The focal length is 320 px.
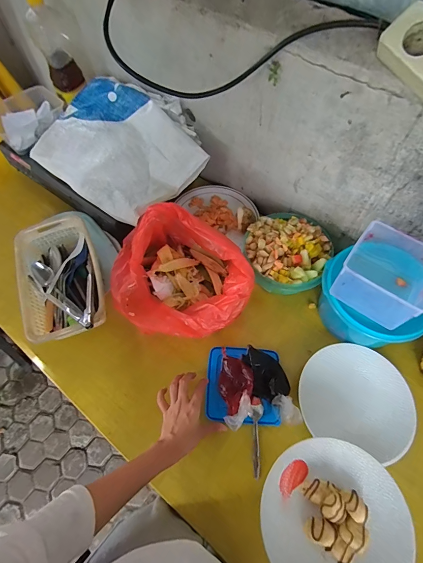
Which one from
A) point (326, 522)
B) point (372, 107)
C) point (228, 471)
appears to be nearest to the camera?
point (326, 522)

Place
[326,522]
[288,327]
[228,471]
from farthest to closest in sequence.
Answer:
[288,327] → [228,471] → [326,522]

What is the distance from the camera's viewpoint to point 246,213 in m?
0.74

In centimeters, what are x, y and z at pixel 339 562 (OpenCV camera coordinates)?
(17.0, 37.5, 42.0)

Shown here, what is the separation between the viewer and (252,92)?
1.901 feet

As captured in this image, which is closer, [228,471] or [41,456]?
[228,471]

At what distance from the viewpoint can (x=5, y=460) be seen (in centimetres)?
123.9

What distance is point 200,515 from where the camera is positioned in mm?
518

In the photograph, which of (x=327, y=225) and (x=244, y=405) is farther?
(x=327, y=225)

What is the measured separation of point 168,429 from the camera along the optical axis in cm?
52.5

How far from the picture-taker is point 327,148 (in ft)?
1.85

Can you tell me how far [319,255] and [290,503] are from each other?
0.45 m

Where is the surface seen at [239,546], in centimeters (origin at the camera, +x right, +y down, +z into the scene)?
(4.6, 42.8, 51.1)

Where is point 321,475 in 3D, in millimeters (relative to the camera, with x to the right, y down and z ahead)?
(165, 289, 472)

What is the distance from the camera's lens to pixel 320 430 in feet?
1.89

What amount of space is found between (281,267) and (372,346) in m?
0.23

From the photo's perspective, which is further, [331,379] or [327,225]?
[327,225]

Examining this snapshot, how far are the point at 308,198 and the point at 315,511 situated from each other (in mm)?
567

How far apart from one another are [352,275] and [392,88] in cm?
26.8

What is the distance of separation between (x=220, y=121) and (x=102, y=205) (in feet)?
1.02

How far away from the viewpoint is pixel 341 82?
18.44 inches

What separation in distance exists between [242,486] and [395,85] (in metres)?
0.65

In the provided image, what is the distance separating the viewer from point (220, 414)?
0.57 meters
